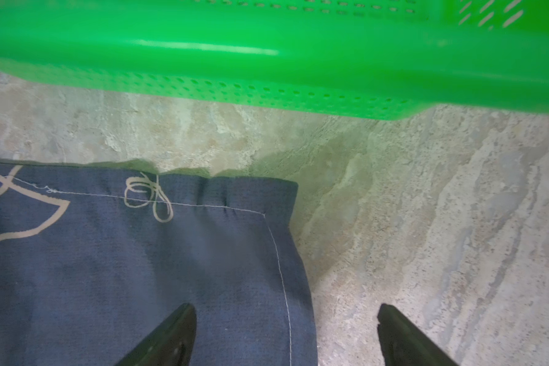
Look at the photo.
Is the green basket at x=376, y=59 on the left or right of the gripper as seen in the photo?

Right

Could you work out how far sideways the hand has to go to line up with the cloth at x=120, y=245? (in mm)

Left by 118 mm

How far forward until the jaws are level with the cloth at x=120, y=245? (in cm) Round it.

5 cm

